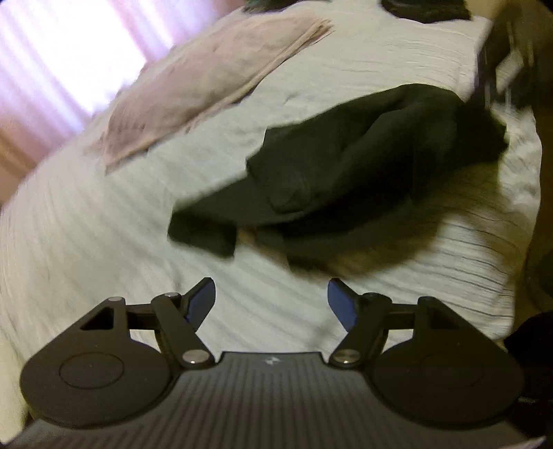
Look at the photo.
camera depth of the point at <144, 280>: 34.4 cm.
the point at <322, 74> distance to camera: 50.9 cm.
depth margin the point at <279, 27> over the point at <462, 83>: 22.4 cm.
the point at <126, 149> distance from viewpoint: 42.5 cm.
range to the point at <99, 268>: 35.3 cm.
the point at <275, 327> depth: 25.9 cm.
